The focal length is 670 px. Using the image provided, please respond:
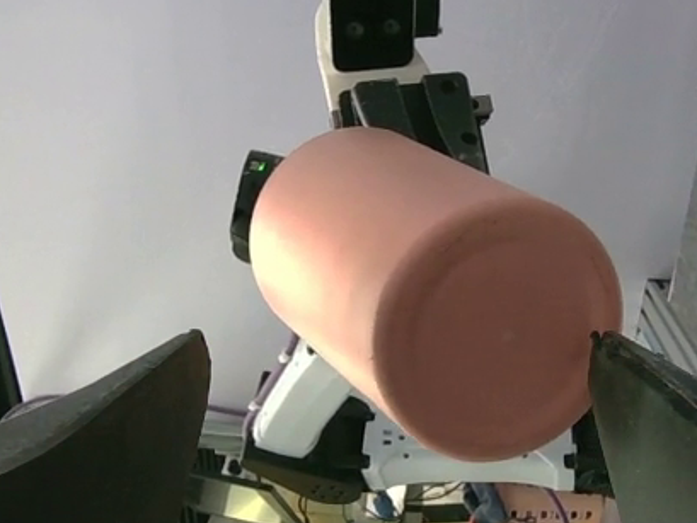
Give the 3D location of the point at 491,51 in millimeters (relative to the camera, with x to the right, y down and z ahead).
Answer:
(168, -244, 768)

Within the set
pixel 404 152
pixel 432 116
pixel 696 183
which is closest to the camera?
pixel 404 152

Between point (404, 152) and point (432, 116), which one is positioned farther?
point (432, 116)

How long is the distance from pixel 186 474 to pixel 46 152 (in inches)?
33.49

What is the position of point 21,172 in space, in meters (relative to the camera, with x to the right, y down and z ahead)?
(-0.426, -0.116, 0.905)

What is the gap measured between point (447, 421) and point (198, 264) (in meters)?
0.817

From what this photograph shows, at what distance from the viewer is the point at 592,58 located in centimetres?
75.2

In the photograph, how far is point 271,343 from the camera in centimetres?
96.7

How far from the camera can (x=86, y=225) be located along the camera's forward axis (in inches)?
36.45

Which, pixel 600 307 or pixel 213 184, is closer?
pixel 600 307

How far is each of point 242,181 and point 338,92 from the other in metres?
0.085

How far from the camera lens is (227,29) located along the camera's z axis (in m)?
0.794

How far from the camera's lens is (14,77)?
2.793 feet

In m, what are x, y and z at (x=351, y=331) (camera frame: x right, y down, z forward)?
(0.001, 0.015, 0.145)

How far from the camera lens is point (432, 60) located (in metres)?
0.783

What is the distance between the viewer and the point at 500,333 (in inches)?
5.51

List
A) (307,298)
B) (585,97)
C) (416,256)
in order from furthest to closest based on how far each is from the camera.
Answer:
(585,97) > (307,298) > (416,256)

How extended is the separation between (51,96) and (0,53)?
73mm

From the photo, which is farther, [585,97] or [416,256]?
[585,97]

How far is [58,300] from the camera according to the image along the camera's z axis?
0.985m

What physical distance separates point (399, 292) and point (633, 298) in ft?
2.722

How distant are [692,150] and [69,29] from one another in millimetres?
761

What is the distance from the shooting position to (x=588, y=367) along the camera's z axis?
146 mm
